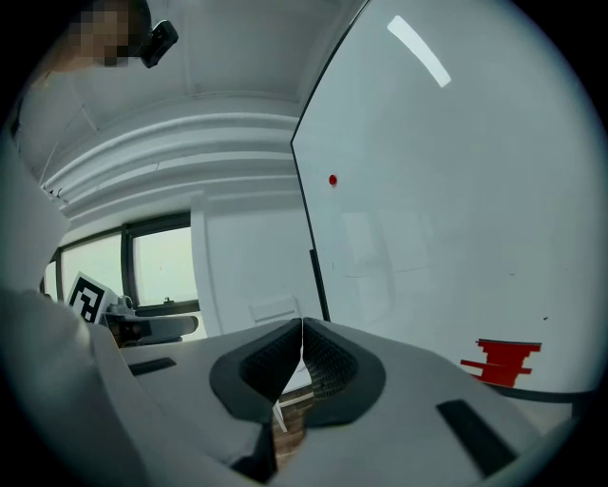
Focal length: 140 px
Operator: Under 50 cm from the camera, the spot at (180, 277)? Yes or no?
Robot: No
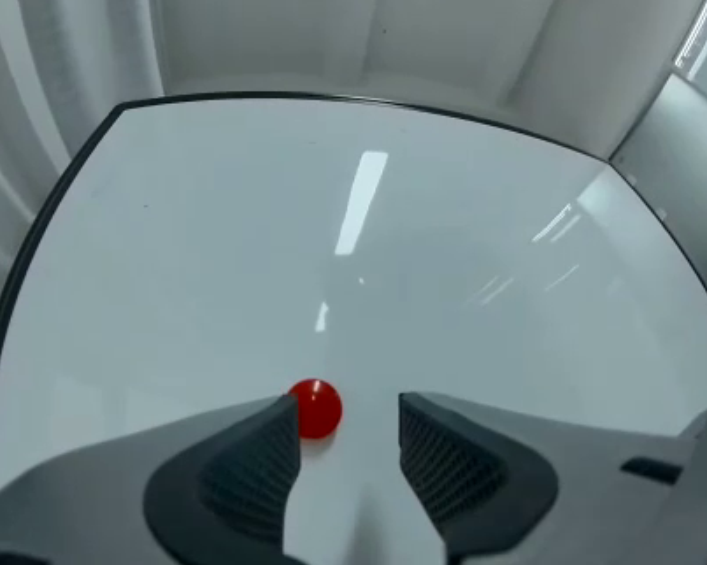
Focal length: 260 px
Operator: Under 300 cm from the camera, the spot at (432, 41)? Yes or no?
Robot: Yes
